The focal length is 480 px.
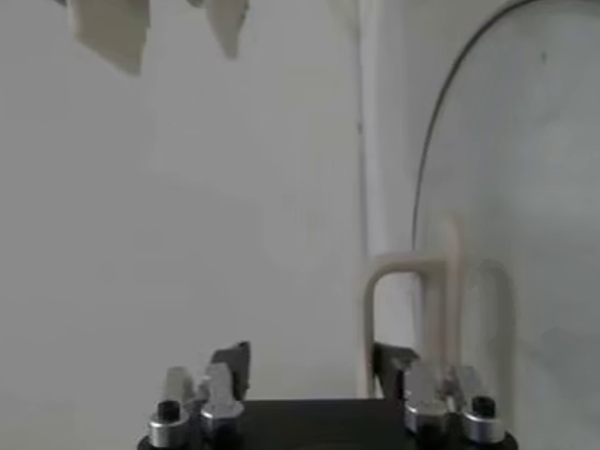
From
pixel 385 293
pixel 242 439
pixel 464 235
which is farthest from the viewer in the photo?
pixel 385 293

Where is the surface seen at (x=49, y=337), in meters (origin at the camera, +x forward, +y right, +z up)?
(0.603, -0.327, -0.147)

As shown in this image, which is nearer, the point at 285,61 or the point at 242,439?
the point at 242,439

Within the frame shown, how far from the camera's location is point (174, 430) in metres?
0.146

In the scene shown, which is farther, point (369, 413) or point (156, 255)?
point (156, 255)

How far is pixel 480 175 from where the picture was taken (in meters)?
0.244

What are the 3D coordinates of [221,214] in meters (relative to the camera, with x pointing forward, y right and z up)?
(0.594, -0.098, 0.012)

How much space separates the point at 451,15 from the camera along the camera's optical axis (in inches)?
10.80

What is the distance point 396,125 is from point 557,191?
244 mm

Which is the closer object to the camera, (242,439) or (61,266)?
(242,439)

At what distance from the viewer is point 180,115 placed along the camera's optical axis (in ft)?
1.903

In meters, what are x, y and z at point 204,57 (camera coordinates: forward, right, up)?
(0.575, -0.115, 0.201)

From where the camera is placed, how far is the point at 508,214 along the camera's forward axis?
218mm

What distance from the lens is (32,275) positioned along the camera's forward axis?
0.595 meters

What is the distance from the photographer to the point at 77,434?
61.7cm

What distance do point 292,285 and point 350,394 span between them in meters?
0.164

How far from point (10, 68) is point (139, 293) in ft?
1.029

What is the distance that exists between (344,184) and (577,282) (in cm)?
43.1

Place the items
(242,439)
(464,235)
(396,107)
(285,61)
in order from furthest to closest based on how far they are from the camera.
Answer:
1. (285,61)
2. (396,107)
3. (464,235)
4. (242,439)

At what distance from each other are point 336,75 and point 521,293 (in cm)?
43.0

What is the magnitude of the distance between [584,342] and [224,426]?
12.9cm

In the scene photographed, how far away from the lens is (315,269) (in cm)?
60.4

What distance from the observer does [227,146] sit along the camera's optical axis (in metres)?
0.586
